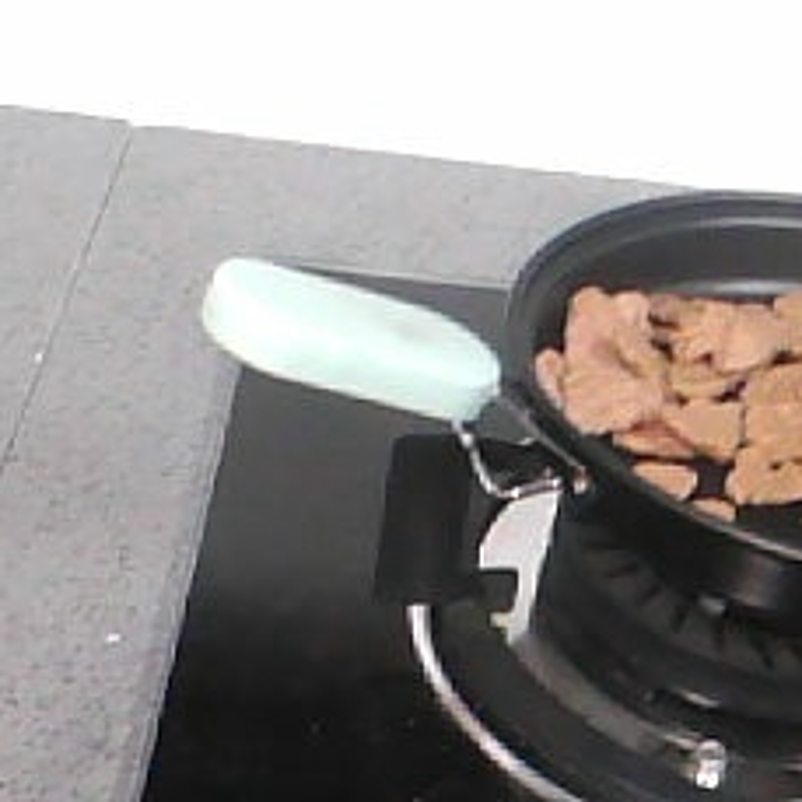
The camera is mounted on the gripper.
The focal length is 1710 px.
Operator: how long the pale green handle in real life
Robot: 6.2cm.
